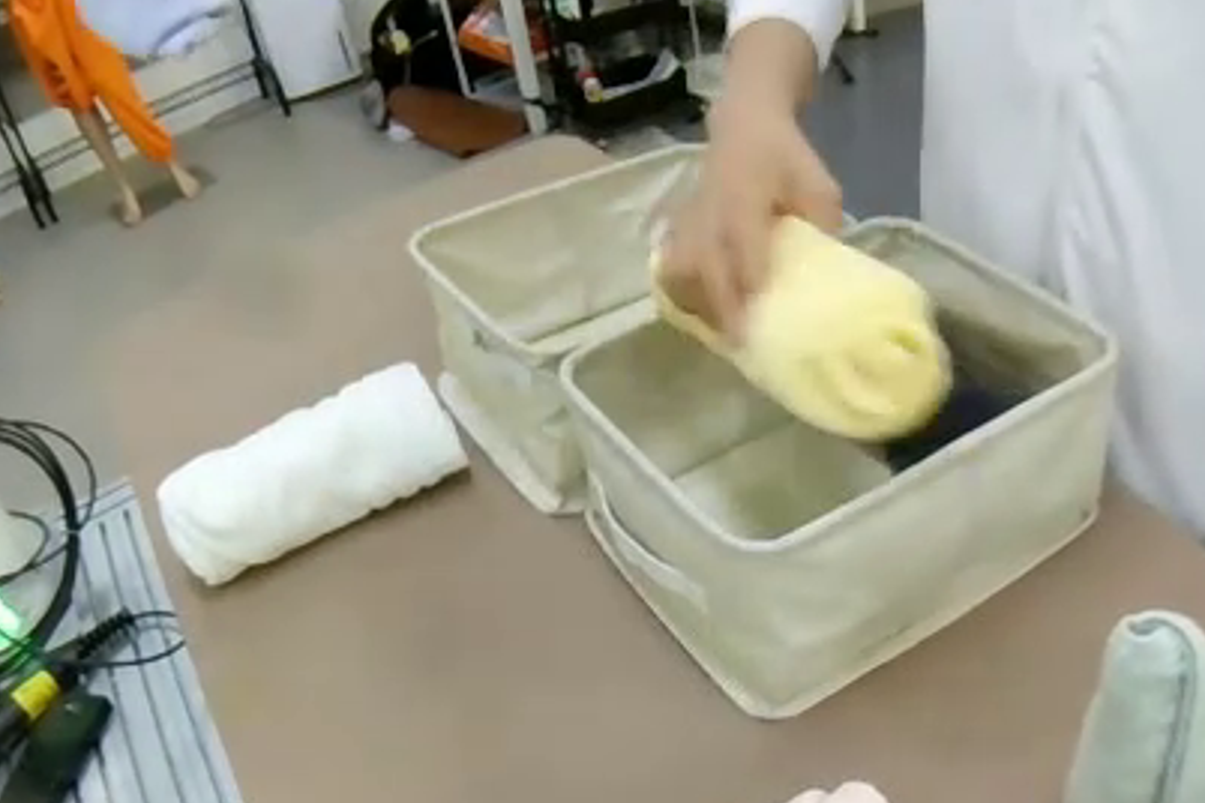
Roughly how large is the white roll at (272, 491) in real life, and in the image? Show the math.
Real size: about 21.1 cm
Edges: (171, 541), (443, 410)
Size in pixels = sqrt((443 - 171)^2 + (541 - 410)^2) = 302 px
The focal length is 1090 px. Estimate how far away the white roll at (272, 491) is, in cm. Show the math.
Distance = focal length * real size / size in pixels = 1090 * 21.1 / 302 = 76.2 cm
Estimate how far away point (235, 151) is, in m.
3.754
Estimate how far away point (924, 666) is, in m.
0.603
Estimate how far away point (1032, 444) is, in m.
0.554
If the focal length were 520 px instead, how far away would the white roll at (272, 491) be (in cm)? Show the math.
Distance = focal length * real size / size in pixels = 520 * 21.1 / 302 = 36.3 cm
